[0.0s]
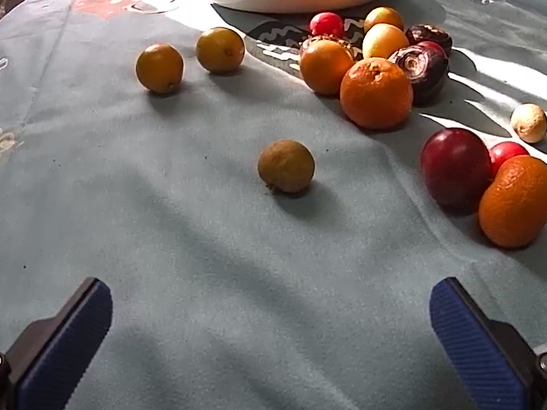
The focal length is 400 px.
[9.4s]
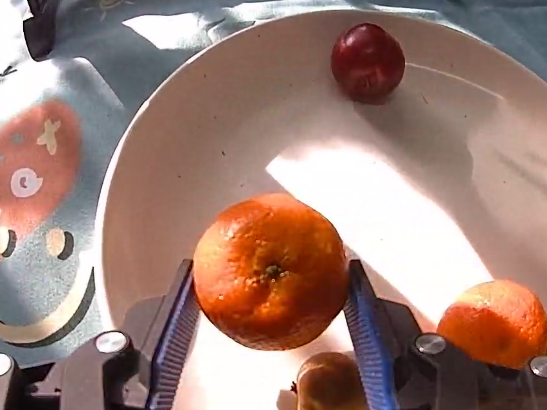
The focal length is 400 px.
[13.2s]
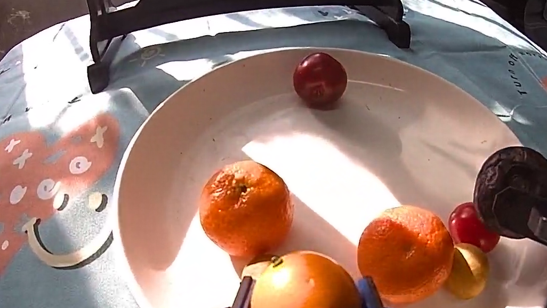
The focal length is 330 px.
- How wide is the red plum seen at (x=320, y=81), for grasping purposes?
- Around 1.6 in, I'd say.
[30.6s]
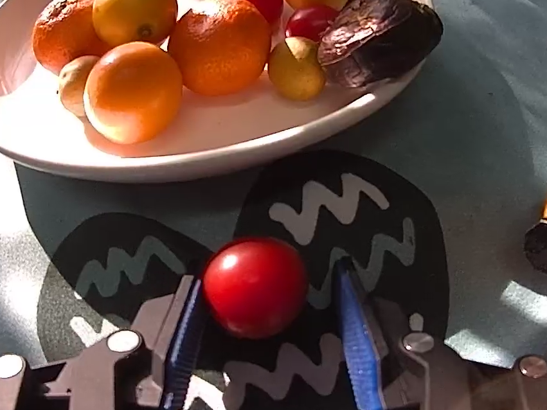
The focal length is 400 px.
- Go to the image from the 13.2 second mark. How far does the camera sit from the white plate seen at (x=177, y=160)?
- The depth is 7.6 in.
